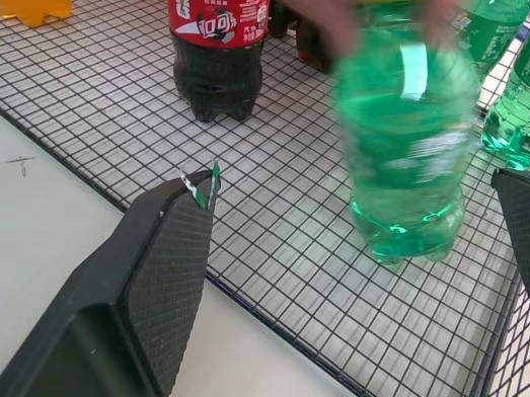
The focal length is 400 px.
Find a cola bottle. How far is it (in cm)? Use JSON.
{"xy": [217, 4], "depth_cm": 22.6}
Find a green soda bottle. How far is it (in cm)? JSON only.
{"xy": [420, 142], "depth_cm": 15.3}
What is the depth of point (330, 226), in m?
0.246
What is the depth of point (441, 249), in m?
0.201
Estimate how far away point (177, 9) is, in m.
0.232
